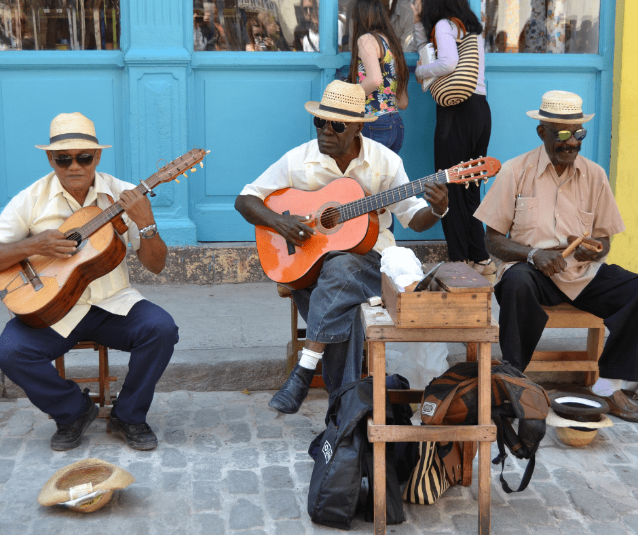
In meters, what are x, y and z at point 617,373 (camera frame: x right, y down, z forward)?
(1.48, 0.53, 3.72)

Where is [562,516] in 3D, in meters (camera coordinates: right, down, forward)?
(0.92, 0.94, 2.83)

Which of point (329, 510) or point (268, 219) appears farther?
point (268, 219)

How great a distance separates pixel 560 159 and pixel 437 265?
4.65ft

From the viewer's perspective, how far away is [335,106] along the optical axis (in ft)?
12.3

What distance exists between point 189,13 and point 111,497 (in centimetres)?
360

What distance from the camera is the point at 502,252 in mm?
3916

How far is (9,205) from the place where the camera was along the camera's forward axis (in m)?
3.48

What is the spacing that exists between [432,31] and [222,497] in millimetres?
3485

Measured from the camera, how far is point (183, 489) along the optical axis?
3016 mm

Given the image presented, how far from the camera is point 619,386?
12.6ft

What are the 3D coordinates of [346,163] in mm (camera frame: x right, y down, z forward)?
(143, -544, 3900)

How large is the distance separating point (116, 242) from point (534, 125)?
3.64m

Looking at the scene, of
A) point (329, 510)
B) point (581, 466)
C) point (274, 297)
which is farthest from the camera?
point (274, 297)

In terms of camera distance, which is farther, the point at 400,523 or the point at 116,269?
the point at 116,269

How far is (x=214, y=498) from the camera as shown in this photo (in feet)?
9.67

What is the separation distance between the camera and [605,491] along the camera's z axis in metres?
3.02

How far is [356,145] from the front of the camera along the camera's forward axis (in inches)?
154

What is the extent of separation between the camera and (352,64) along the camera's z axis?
5.09m

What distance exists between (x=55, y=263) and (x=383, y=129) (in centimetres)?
256

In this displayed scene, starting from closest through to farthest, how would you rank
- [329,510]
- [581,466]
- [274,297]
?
1. [329,510]
2. [581,466]
3. [274,297]

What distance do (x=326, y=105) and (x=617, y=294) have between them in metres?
1.75

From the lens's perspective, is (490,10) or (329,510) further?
(490,10)
